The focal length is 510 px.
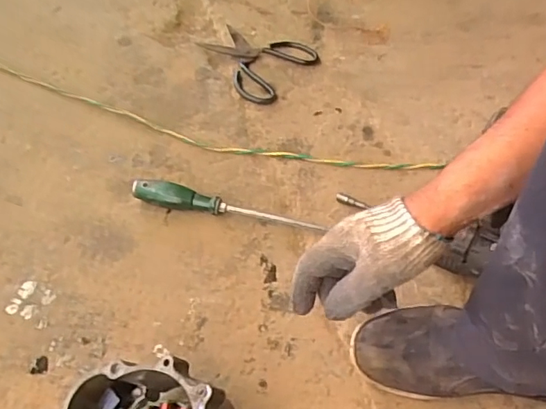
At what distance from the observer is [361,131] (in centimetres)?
77.3

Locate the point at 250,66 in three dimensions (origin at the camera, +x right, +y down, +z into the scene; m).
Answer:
(-0.037, -0.229, 0.846)

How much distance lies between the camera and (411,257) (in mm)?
415

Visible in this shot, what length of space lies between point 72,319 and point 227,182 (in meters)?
0.257

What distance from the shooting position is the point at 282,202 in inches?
27.19

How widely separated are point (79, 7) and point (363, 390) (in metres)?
0.794

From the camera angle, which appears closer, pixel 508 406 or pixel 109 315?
pixel 508 406

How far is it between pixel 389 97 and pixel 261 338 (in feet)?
1.445

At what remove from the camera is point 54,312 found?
0.604 m

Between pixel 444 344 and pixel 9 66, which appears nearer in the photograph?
pixel 444 344

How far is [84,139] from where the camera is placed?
2.469ft

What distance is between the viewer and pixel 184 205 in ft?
2.189

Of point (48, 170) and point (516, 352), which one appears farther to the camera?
point (48, 170)

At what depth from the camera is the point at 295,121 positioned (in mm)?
778

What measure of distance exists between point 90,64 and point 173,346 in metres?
0.504

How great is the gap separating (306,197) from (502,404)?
13.38 inches

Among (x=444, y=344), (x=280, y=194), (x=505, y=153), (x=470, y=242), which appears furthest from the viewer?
(x=280, y=194)

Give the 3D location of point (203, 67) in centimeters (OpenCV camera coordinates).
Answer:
(-11.3, -22.4, 84.1)

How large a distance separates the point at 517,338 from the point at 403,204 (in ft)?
0.515

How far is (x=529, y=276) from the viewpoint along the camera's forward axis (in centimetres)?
38.1

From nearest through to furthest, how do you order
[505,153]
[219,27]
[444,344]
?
[505,153] → [444,344] → [219,27]

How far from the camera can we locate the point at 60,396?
55.0 centimetres

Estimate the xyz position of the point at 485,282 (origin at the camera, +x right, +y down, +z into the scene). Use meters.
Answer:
(0.183, 0.067, 0.426)
